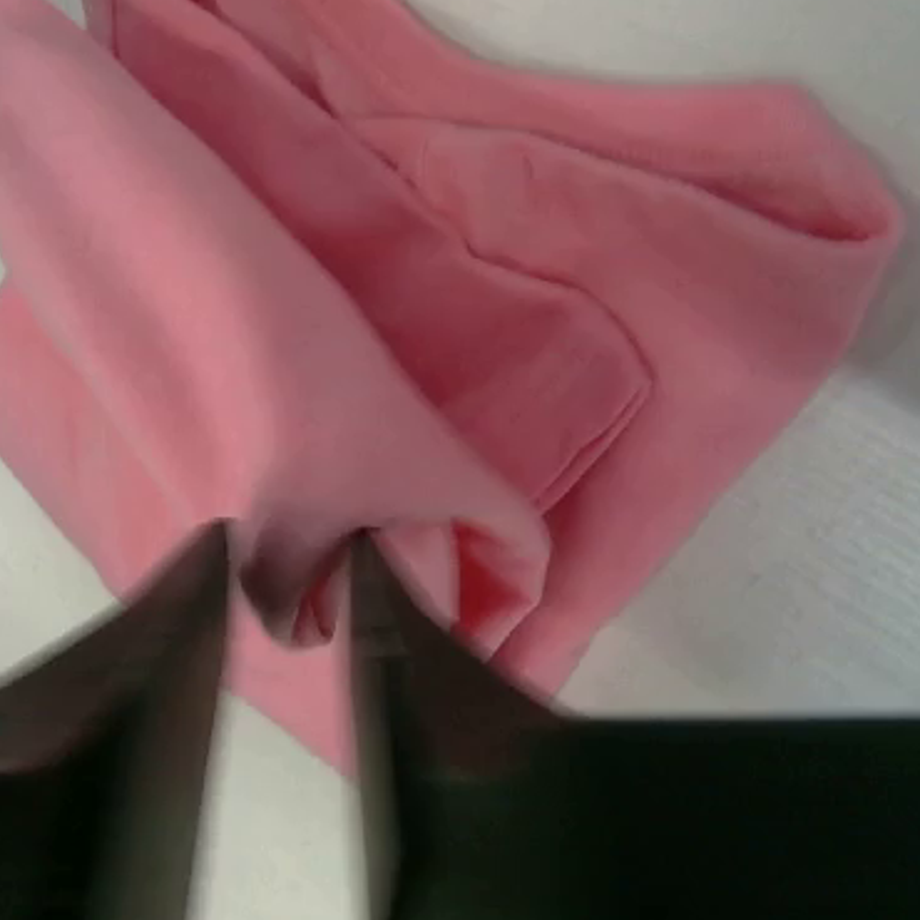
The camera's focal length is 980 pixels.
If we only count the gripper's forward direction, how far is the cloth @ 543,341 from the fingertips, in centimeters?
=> 6.5 cm
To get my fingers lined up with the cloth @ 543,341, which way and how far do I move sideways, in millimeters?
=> right 51 mm
